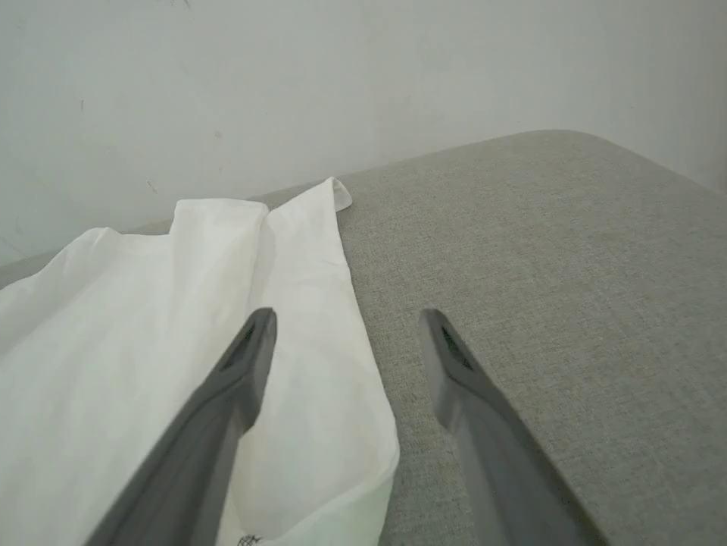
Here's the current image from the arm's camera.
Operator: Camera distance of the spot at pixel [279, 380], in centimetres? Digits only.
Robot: 19.7
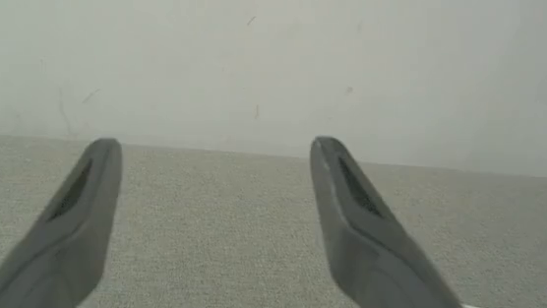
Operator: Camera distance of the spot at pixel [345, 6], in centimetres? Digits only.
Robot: 61.4
